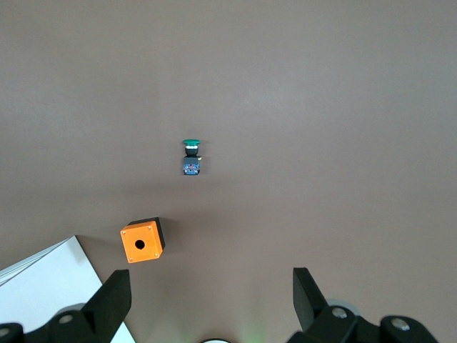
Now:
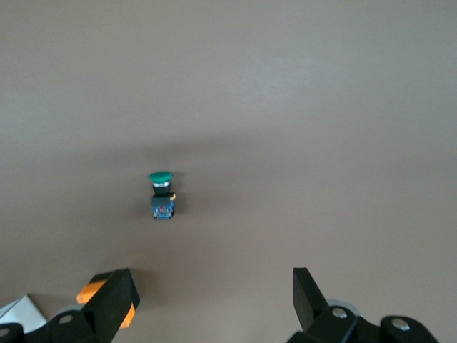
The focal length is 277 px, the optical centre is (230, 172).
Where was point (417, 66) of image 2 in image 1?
[383, 70]
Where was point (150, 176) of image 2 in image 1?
[183, 141]
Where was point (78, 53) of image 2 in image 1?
[138, 48]
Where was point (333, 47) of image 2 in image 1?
[324, 54]
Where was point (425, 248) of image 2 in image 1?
[392, 211]
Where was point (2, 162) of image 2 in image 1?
[70, 126]
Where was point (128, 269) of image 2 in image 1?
[158, 218]
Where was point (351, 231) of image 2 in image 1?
[335, 194]
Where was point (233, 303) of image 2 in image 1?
[240, 250]
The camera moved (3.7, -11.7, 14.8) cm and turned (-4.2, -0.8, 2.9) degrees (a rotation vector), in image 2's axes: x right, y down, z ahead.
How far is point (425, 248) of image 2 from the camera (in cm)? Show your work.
Match in image 1: (392, 211)
Lens distortion: small
Without the rotation = (392, 211) rotated by (4.2, 0.8, -2.9) degrees = (397, 182)
Shift in y = 182 - 248 = -66 px
Pixels from centre = 182 - 172 = 10 px
Depth = (focal length * move down - pixels from centre * move ahead) / shift = (277 * (-11.7) - 10 * 14.8) / (-66) = (-3240.9 - 148) / (-66) = -3388.9 / (-66) = 51.3 cm
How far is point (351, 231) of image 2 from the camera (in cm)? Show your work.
Match in image 1: (335, 194)
Lens distortion: small
Without the rotation = (335, 194) rotated by (4.2, 0.8, -2.9) degrees = (340, 168)
Shift in y = 168 - 231 = -63 px
Pixels from centre = 168 - 172 = -4 px
Depth = (focal length * move down - pixels from centre * move ahead) / shift = (277 * (-11.7) - (-4) * 14.8) / (-63) = (-3240.9 - (-59.2)) / (-63) = -3181.7 / (-63) = 50.5 cm
